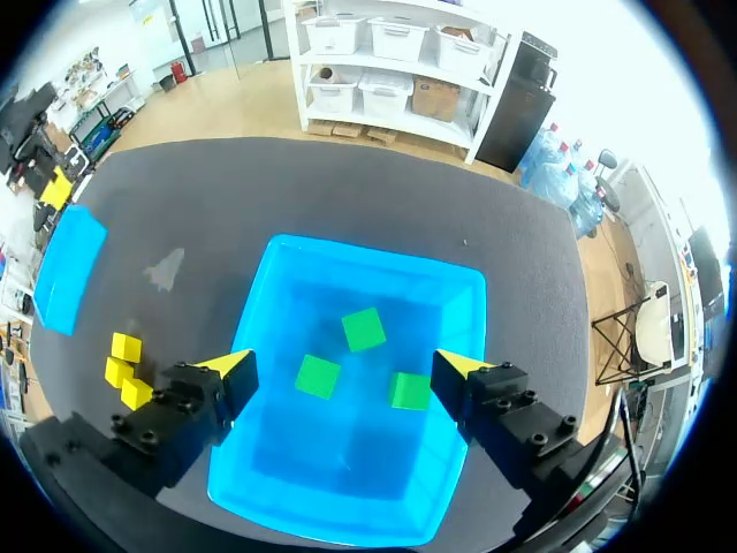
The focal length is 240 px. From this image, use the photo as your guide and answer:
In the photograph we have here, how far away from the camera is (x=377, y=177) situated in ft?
0.98

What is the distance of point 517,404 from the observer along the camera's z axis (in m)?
0.06

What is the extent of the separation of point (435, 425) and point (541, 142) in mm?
1572

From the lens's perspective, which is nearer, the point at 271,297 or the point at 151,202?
the point at 271,297

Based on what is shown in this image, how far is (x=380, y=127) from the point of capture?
1.34m

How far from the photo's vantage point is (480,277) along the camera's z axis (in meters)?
0.17

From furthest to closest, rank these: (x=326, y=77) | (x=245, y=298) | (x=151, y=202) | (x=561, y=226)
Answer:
(x=326, y=77)
(x=151, y=202)
(x=561, y=226)
(x=245, y=298)

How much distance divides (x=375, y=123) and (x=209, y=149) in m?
1.18

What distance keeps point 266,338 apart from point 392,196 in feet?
0.70

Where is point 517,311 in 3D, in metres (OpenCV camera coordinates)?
(0.184, 0.048, 0.227)

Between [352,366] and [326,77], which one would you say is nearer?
[352,366]

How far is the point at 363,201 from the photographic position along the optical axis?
0.28 m

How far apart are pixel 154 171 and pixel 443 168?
1.721ft

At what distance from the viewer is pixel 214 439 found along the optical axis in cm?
5.7

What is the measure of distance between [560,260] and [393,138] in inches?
51.89

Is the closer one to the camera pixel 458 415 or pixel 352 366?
pixel 458 415

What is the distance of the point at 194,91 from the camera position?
1911mm

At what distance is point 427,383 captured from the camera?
168mm

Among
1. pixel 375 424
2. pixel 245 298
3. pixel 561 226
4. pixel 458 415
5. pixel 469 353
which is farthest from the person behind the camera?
pixel 561 226

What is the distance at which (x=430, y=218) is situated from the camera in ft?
0.90

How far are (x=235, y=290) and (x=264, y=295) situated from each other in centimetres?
8.9

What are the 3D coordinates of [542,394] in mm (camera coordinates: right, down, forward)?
(215, 144, 186)

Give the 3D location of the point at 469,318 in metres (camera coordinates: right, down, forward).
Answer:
(0.087, 0.038, 0.167)
